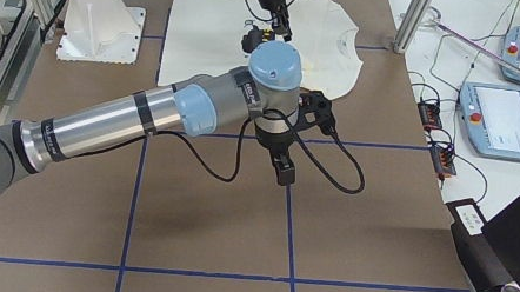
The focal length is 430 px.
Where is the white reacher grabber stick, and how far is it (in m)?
(433, 17), 1.708 m
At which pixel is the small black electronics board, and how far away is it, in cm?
(430, 112), 137.5 cm
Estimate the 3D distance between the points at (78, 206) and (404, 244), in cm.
81.6
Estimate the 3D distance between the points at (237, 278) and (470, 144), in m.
0.876
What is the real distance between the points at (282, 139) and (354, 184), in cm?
49.6
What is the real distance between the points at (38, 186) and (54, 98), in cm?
30.6
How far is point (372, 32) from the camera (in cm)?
150.7
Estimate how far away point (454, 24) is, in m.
1.689
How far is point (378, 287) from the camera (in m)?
0.999
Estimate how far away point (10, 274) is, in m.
1.012
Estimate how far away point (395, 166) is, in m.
1.187
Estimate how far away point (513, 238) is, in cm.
93.6
